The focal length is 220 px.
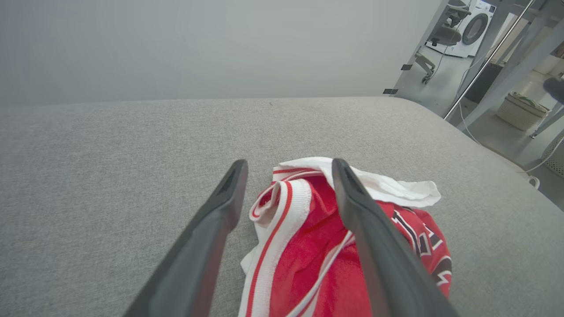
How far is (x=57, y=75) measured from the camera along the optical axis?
1.514 ft

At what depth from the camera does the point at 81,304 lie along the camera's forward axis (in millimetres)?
136

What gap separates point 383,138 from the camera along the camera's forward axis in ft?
1.216

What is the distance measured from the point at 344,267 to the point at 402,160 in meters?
0.254

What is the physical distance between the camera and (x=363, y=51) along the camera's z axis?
647mm

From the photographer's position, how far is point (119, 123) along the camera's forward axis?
0.278 meters

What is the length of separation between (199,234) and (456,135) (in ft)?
1.875

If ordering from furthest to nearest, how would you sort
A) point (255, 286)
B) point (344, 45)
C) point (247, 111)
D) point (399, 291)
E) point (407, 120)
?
point (344, 45), point (407, 120), point (247, 111), point (255, 286), point (399, 291)

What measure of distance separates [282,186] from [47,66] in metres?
0.636

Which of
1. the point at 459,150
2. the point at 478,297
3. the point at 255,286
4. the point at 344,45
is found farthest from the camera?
the point at 344,45

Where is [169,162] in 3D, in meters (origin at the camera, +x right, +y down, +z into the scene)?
(-0.125, 0.013, 0.238)

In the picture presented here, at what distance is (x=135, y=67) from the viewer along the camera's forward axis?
501mm

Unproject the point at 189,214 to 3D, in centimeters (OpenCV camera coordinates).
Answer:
(-8.5, 5.9, 19.8)

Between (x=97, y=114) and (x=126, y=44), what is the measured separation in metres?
0.269

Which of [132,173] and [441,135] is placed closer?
[132,173]

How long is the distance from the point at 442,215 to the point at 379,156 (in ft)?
0.361

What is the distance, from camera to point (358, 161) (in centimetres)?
30.4

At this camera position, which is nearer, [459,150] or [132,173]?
[132,173]

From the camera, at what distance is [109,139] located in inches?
9.85

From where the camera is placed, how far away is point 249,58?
1.850ft

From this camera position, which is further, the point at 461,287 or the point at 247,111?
the point at 247,111

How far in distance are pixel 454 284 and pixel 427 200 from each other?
96mm

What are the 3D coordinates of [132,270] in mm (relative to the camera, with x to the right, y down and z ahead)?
(-112, 90, 157)
